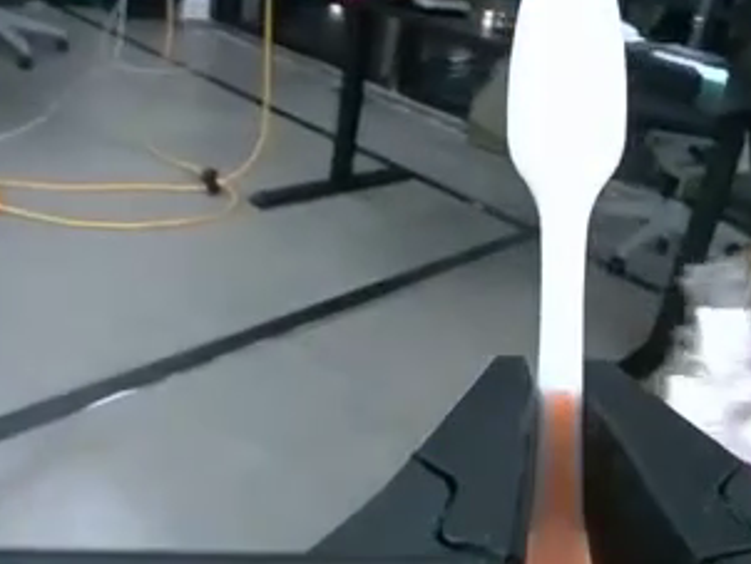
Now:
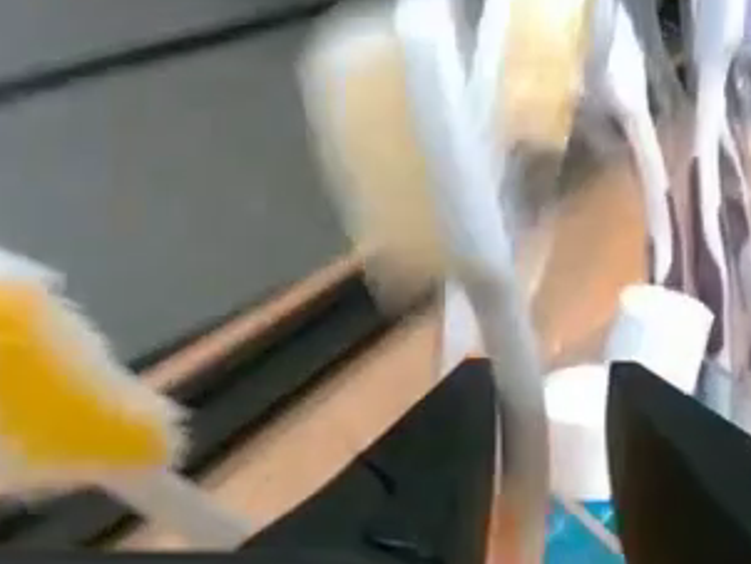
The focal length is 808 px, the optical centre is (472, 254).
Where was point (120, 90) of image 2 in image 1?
[263, 361]
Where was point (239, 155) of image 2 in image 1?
[370, 416]
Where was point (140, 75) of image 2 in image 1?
[281, 345]
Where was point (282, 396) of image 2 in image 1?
out of view
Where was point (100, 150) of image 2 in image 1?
[243, 421]
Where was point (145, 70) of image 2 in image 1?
[285, 340]
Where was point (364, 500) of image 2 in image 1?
on the gripper
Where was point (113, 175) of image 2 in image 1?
[253, 445]
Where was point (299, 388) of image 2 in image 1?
out of view
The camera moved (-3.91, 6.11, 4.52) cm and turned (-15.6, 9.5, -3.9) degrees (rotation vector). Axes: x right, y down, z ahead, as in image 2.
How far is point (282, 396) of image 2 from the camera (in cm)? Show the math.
Same point in image 1: out of view, so can't triangulate
Depth by eye ≈ 24.1 cm
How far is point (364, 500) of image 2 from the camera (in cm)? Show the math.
Same point in image 1: it moves with the camera, so can't triangulate
Depth by eye ≈ 6.6 cm
